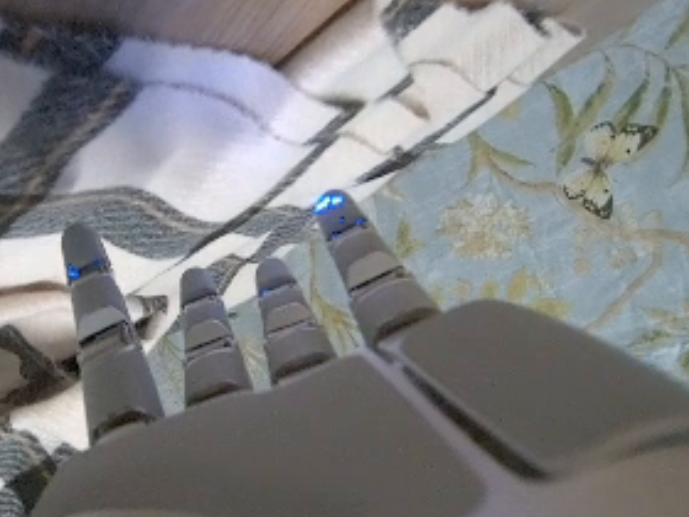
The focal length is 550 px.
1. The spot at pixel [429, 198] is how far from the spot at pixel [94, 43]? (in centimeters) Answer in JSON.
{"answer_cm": 59.8}
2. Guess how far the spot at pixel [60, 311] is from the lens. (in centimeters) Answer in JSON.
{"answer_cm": 29.0}
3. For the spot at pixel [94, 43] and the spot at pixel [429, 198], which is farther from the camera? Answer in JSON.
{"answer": "spot at pixel [429, 198]"}
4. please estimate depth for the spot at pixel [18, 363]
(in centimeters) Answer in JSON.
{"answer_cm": 31.0}
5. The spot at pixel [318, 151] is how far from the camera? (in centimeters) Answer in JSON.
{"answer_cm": 28.6}
